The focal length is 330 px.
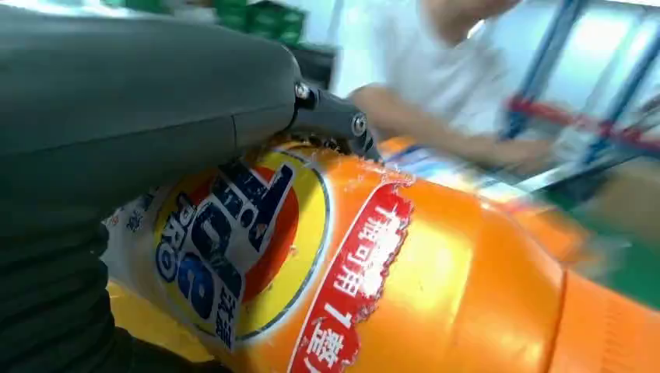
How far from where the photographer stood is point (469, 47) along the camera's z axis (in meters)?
0.68
